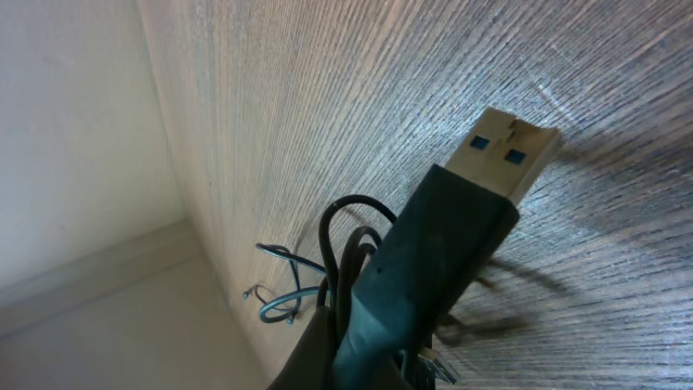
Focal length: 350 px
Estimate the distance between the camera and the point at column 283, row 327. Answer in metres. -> 0.453
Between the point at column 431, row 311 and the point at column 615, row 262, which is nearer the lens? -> point at column 431, row 311
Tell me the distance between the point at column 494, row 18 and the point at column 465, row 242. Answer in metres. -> 0.064
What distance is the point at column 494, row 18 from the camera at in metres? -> 0.091
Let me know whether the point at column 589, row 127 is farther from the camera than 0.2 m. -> No.
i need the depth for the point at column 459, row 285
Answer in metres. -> 0.063
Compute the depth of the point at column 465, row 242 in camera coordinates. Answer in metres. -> 0.063
